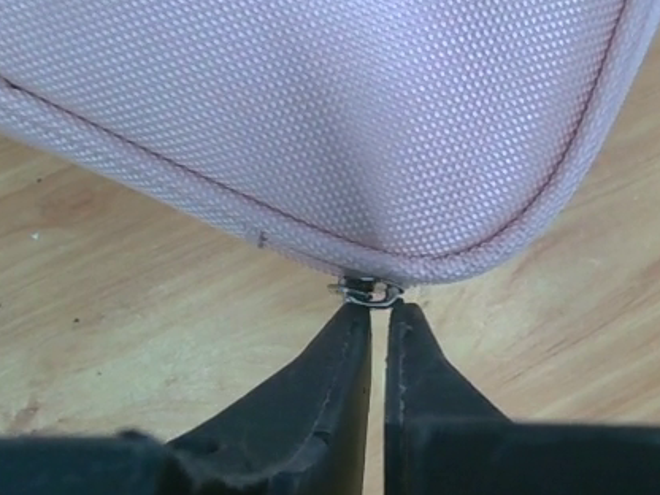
Has the surface at 551,21 got more than 300mm of space between it and the camera? Write 1 for yes and 0 for no. Answer: 0
When you look at this picture and think about how far things are from the camera, which would you say is nearer, the surface at 99,245 or the surface at 86,441? Answer: the surface at 86,441
I'd like the distance from the camera to the surface at 546,383. Answer in mm. Answer: around 224mm
Of the surface at 489,367 and the surface at 399,341, which sits deeper in the scene? Answer: the surface at 489,367
Taking 390mm as the threshold, is the surface at 280,326 beyond it from the camera? Write 1 for yes and 0 for no. Answer: 0
